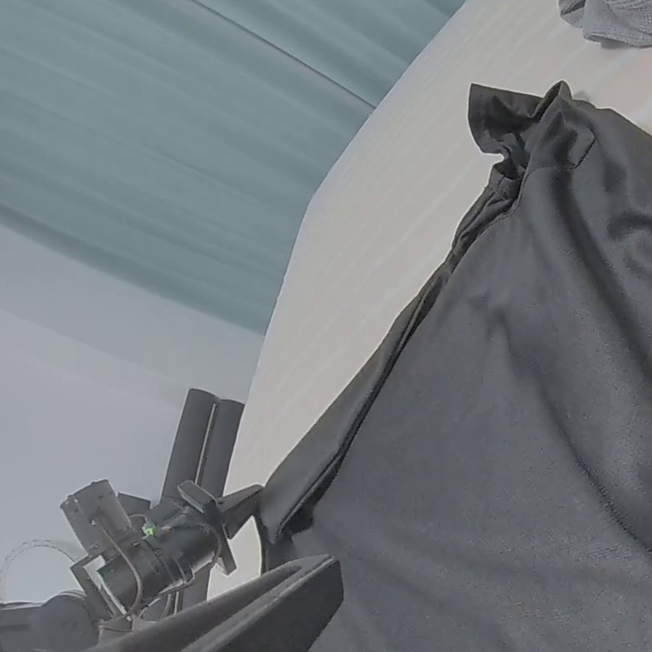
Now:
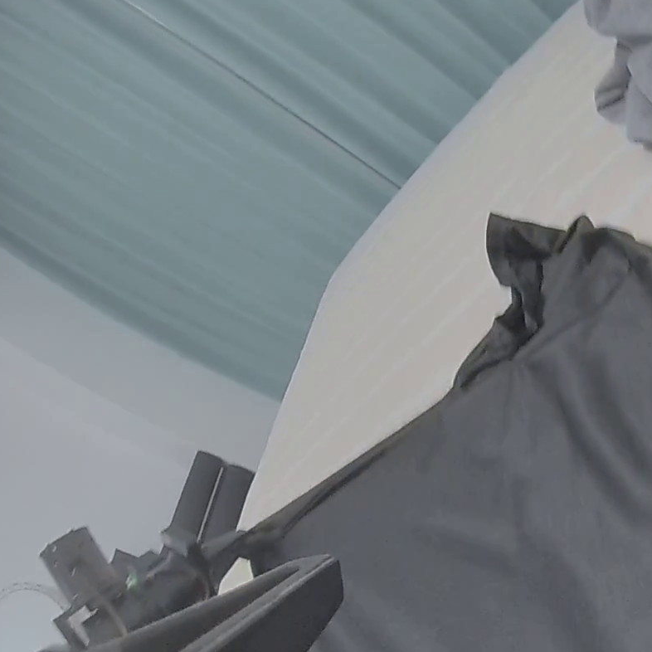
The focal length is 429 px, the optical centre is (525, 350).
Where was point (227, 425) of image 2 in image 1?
[216, 362]
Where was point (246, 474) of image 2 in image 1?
[237, 406]
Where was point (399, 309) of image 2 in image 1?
[379, 216]
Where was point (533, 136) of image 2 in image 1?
[504, 44]
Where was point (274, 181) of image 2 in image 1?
[247, 110]
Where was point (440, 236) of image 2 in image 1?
[416, 145]
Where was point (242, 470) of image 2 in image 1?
[233, 403]
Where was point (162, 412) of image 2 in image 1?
[151, 355]
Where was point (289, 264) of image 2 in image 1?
[267, 194]
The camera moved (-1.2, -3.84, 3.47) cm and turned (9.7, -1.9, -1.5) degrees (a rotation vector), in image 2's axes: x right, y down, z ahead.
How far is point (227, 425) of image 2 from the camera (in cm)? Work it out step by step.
Match in image 1: (216, 362)
Lens distortion: too large to triangulate
Estimated depth ~ 208.8 cm
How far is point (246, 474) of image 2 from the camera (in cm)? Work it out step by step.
Match in image 1: (237, 406)
Lens distortion: too large to triangulate
Estimated depth ~ 202.0 cm
